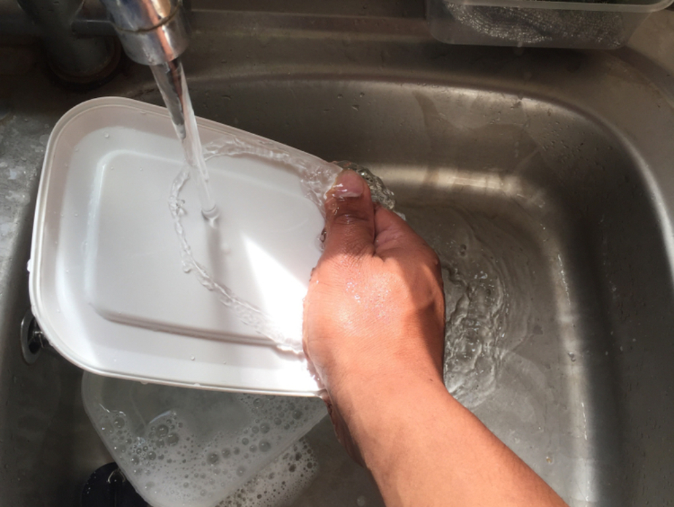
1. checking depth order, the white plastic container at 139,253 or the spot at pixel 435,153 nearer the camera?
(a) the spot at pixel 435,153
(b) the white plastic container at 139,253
b
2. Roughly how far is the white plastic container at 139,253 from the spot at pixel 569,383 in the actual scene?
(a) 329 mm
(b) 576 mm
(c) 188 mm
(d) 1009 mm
a
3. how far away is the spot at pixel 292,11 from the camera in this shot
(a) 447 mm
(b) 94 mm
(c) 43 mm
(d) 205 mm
a
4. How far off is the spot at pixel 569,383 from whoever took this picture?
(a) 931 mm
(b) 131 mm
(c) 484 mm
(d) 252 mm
c
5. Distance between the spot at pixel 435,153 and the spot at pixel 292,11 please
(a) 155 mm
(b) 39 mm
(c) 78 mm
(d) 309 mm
a
